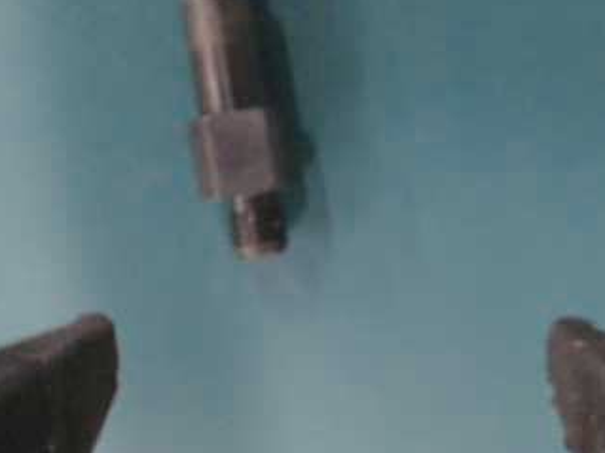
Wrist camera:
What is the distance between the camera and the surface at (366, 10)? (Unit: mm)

234

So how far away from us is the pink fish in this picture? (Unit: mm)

not in the image

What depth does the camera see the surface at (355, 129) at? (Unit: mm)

236

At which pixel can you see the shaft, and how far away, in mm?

(234, 74), 223 millimetres

